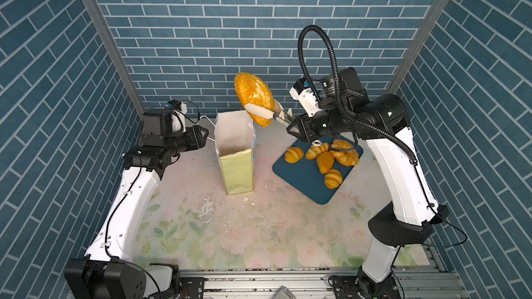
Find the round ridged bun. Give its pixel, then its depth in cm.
(293, 155), 104.8 cm
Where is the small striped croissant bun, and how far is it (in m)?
(333, 178), 0.978 m
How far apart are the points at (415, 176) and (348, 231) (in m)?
0.523
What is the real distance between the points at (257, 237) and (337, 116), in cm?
56.6
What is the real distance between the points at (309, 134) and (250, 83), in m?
0.247
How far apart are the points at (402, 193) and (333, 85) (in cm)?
23.6
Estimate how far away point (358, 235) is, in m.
0.871
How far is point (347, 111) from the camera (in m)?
0.440
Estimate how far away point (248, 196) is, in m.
0.969
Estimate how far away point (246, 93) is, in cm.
69.9
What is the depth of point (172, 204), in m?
0.943
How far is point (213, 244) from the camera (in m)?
0.851
